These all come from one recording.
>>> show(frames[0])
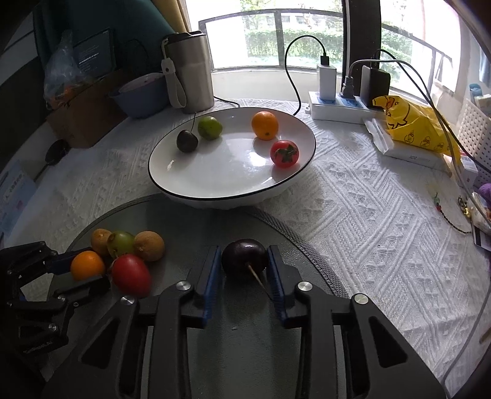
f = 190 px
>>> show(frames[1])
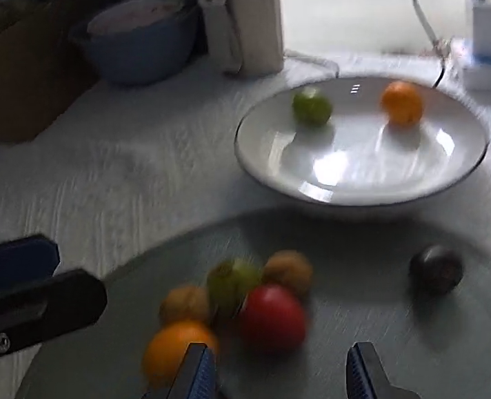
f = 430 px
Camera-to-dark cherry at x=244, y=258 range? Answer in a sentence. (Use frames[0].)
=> It's 110 millimeters away.
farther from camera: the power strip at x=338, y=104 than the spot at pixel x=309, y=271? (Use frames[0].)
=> Yes
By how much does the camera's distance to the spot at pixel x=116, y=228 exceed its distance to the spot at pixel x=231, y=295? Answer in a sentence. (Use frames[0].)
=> The spot at pixel x=116, y=228 is farther by 51 millimeters.
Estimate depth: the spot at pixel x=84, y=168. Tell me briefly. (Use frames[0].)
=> About 267 millimeters.
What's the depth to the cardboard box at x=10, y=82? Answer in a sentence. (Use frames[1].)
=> The cardboard box at x=10, y=82 sits about 402 millimeters away.
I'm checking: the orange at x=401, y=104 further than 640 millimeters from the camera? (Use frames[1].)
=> No
